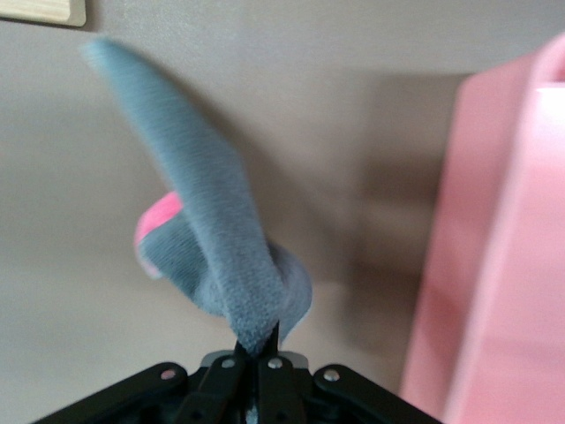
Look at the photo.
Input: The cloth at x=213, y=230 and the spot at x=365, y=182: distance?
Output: Approx. 12.4cm.
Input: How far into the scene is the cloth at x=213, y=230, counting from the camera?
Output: Approx. 15.7cm.
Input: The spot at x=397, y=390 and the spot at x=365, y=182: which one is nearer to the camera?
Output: The spot at x=365, y=182.
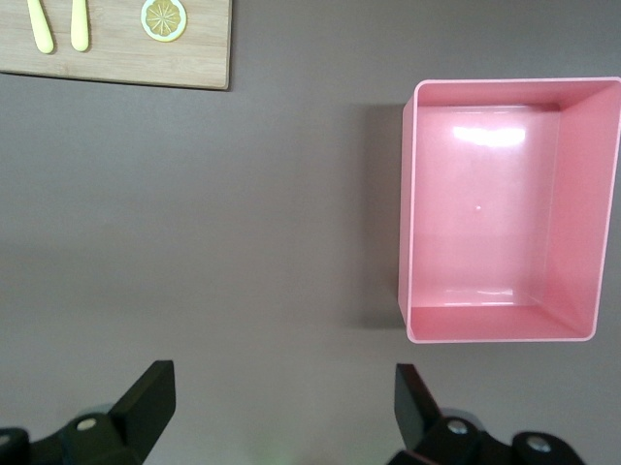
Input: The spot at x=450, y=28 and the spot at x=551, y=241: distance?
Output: Approx. 33.7cm.
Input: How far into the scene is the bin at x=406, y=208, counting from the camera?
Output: Approx. 49.4cm.
